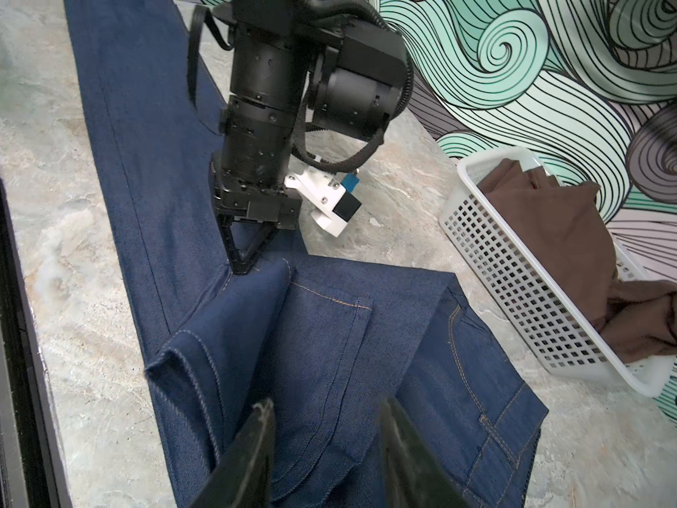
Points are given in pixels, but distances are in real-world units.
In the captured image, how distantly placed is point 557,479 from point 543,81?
0.573 metres

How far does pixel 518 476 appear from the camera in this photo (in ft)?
1.147

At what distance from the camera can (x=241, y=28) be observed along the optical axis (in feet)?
0.641

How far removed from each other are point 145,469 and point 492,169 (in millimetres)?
610

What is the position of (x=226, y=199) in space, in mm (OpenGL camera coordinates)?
(-94, 42, -230)

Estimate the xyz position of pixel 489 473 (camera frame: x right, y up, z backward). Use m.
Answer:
(0.167, -0.229, -0.332)

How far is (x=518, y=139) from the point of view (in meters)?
0.575

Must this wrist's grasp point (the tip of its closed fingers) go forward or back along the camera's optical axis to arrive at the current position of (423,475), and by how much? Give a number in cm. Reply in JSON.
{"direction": "back", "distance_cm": 3.1}

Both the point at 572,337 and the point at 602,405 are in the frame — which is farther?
the point at 602,405

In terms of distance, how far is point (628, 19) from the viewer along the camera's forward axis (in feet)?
1.446

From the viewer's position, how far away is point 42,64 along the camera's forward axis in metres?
0.332

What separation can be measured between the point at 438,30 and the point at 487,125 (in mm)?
224

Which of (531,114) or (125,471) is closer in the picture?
(125,471)

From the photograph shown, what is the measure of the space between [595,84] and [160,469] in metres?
0.735

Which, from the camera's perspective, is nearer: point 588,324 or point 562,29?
point 588,324

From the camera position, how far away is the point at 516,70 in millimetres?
551

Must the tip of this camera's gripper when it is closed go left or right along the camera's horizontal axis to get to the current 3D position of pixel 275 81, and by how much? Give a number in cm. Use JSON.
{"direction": "left", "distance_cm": 4.1}

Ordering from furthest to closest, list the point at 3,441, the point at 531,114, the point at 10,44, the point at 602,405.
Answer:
the point at 531,114 → the point at 602,405 → the point at 10,44 → the point at 3,441

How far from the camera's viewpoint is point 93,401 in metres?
0.213

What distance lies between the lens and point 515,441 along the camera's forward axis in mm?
370

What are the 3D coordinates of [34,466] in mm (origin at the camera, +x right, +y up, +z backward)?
(-213, -139, -185)

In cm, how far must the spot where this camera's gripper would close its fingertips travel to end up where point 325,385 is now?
19.3

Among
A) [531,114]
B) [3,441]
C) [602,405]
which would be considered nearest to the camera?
[3,441]

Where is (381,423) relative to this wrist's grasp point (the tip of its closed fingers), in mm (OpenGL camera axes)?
(20, -2, 0)

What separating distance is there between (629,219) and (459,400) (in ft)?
1.349

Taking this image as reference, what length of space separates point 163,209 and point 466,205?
40.8 cm

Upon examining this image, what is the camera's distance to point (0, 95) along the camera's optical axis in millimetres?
291
